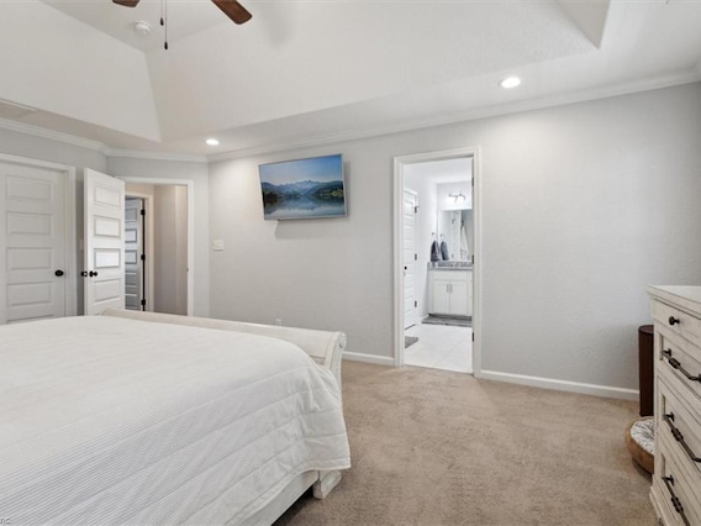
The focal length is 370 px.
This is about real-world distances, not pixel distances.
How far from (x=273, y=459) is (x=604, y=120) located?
10.6 feet

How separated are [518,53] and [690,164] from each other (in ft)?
4.88

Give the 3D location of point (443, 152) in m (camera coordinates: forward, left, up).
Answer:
(3.37, -0.87, 1.02)

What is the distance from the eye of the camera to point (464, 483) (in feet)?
5.77

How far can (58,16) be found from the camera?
304cm

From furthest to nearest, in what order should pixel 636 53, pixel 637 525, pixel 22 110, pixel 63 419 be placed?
1. pixel 22 110
2. pixel 636 53
3. pixel 637 525
4. pixel 63 419

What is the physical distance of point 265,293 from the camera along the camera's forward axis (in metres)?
4.42

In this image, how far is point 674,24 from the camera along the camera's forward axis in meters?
2.02

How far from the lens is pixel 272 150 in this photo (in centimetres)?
431

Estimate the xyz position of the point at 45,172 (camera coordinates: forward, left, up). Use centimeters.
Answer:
(388, 312, 93)

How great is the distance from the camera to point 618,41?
217 cm

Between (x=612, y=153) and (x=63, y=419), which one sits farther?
(x=612, y=153)

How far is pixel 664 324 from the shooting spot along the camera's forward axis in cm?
136

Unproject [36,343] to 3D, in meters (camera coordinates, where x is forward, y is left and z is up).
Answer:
(1.70, 1.40, -0.36)

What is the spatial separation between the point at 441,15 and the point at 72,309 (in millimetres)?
4437

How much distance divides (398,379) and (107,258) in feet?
11.2

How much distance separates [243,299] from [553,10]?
3995 millimetres

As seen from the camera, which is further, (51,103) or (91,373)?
(51,103)

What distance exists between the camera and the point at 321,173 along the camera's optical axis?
3.90 meters

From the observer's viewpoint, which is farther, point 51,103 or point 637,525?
point 51,103

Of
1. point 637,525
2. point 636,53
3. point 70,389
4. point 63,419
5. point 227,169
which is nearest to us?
point 63,419

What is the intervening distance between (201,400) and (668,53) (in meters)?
3.26

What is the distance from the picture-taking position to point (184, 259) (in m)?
6.07
